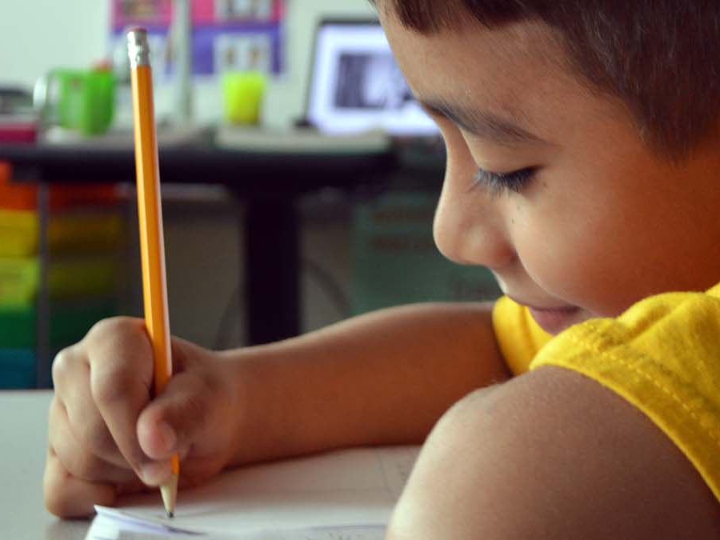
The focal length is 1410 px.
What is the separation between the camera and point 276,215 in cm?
261

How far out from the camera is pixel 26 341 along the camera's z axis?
9.45ft

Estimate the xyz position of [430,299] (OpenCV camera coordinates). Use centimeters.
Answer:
(15, 6, 299)

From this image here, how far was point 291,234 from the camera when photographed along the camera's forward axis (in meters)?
2.62

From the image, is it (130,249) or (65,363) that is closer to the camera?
(65,363)

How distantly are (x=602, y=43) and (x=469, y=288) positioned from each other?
2553mm

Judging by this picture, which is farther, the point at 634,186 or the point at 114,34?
the point at 114,34

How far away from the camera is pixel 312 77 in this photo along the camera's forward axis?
318 centimetres

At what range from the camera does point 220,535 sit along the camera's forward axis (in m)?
0.50

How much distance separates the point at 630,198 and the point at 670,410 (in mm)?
159

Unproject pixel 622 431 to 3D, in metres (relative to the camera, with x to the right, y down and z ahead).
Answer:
(0.06, 0.04, 0.31)

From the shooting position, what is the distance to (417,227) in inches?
120

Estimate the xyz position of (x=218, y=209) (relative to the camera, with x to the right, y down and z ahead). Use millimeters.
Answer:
(-337, -145, 3376)

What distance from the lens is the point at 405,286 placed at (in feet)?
10.2

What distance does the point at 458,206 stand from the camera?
514 mm

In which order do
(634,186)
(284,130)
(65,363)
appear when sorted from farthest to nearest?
1. (284,130)
2. (65,363)
3. (634,186)

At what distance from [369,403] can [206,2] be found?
276cm

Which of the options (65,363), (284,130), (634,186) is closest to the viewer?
(634,186)

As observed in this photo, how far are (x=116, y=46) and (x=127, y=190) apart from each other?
0.36m

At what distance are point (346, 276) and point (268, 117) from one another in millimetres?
416

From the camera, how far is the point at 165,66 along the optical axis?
3.36m

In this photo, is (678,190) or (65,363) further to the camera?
(65,363)

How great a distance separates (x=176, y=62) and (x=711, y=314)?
310 centimetres
